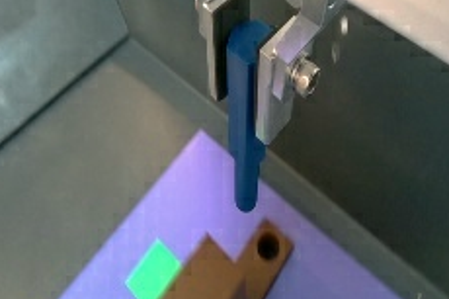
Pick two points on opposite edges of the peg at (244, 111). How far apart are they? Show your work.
Real size ~ 9.7 cm
Opposite edges: (240, 209), (249, 22)
Size in the image = sqrt((249 - 240)**2 + (209 - 22)**2) = 187 px
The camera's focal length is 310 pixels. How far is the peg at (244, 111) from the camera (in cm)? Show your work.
Depth = focal length * real size / size in the image = 310 * 9.7 / 187 = 16.1 cm
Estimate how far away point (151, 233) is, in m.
0.271
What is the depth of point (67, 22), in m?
0.441
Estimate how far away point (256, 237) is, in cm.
25.5
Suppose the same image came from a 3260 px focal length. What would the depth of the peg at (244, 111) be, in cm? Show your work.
Depth = focal length * real size / size in the image = 3260 * 9.7 / 187 = 169.1 cm
